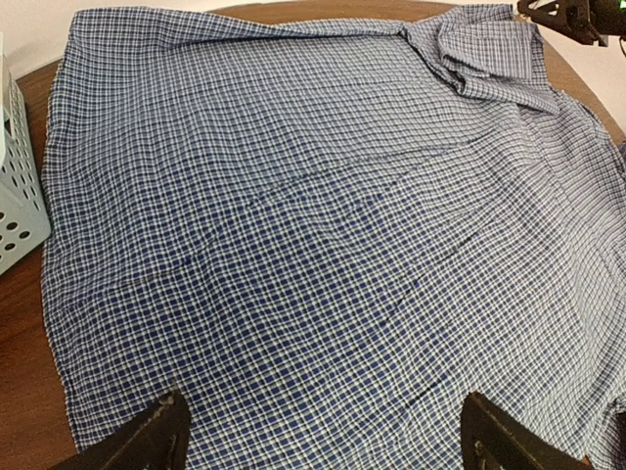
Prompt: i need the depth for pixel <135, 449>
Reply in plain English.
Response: I'd estimate 6 centimetres.

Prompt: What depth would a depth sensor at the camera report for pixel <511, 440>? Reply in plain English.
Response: It's 6 centimetres away.

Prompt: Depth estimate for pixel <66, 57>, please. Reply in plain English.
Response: About 19 centimetres from the camera.

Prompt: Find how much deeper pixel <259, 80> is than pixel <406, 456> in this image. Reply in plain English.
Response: Just about 9 centimetres.

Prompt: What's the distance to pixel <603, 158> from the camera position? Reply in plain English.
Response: Close to 31 centimetres.

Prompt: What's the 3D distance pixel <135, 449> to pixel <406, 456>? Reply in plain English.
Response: About 17 centimetres, straight-line.

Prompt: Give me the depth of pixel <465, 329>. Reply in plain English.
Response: It's roughly 21 centimetres from the lens.

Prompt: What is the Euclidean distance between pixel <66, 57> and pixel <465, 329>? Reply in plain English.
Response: Roughly 39 centimetres.

